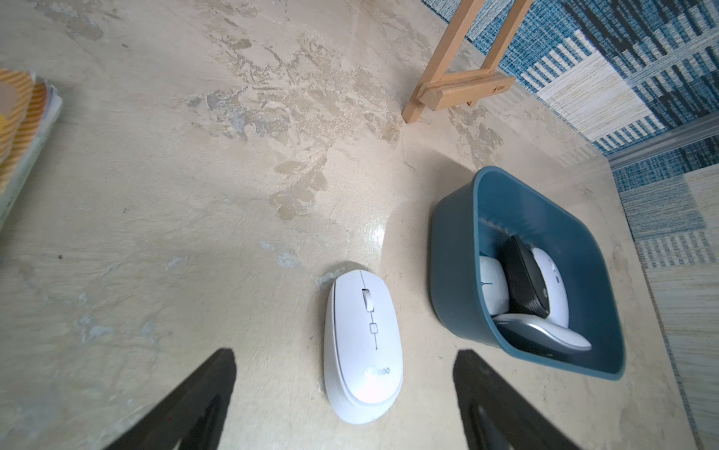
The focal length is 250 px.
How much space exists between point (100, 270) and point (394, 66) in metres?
0.349

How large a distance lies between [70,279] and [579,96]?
2.705ft

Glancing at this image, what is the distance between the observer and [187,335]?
0.152 metres

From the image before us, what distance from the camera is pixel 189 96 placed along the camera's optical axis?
0.193 metres

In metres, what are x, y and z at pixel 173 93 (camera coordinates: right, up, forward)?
(-0.129, 0.087, 0.188)

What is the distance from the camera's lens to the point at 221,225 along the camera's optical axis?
17.8cm

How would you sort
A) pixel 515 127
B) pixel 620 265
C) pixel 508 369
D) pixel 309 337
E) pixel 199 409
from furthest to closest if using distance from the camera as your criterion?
pixel 620 265
pixel 515 127
pixel 508 369
pixel 309 337
pixel 199 409

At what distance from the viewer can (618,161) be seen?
67.8 cm

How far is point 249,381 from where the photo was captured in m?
0.160

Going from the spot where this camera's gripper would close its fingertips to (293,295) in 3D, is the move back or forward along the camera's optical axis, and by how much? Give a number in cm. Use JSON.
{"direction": "forward", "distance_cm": 9.2}

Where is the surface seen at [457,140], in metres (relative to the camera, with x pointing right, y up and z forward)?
(0.154, 0.102, 0.351)

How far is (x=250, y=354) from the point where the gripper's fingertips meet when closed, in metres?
0.099

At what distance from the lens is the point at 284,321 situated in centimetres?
17.9

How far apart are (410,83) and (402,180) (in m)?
0.145

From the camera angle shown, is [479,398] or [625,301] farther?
[625,301]

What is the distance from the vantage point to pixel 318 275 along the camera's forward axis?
0.201m

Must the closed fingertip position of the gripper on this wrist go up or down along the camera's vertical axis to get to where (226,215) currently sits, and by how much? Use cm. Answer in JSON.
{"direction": "up", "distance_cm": 5.2}

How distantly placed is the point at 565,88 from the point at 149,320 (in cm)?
77.0

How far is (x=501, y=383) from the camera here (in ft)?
0.240

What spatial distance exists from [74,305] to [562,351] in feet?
1.261

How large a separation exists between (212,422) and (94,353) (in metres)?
0.102

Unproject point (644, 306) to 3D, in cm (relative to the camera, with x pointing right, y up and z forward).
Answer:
(59.1, -16.5, 50.0)

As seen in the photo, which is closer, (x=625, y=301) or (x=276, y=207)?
(x=276, y=207)

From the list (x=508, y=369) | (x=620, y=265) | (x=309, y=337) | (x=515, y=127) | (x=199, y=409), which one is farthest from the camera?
(x=620, y=265)

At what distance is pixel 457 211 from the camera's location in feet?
0.766

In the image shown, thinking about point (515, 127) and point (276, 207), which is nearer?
point (276, 207)

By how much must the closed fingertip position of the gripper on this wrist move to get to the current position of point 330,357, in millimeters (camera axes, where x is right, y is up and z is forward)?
(-11, -38, 75)
